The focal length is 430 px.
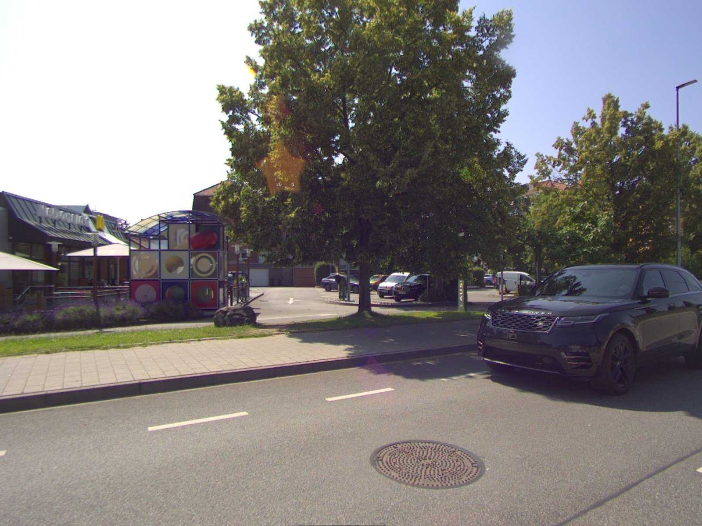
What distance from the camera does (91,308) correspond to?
14.2 meters

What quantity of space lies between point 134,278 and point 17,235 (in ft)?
25.1

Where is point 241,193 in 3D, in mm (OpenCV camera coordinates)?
(-3319, -2036, 13003)

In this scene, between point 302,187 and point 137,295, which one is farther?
point 137,295

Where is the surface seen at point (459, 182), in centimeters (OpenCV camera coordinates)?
(298, -212, 1193)

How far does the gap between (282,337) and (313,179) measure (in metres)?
4.97

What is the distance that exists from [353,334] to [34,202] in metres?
20.6

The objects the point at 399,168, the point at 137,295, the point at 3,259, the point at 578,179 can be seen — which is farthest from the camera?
the point at 578,179

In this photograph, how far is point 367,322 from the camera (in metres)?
10.9

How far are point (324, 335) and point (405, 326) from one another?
2351 millimetres

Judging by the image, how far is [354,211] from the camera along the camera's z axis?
37.0 feet

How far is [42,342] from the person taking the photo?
740cm

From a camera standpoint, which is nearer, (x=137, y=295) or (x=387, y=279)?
(x=137, y=295)

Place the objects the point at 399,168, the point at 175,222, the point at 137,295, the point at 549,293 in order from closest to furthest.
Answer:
the point at 549,293, the point at 399,168, the point at 137,295, the point at 175,222

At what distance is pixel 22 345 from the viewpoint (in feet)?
23.6

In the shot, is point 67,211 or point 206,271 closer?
point 206,271

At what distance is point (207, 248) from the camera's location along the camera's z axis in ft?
63.3

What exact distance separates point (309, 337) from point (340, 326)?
172cm

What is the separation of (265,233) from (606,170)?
19.6 metres

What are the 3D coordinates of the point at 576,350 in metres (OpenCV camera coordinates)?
(2.88, 1.08, 5.56)

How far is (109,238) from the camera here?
2799 cm

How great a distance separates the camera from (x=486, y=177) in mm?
11423

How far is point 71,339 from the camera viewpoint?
772cm
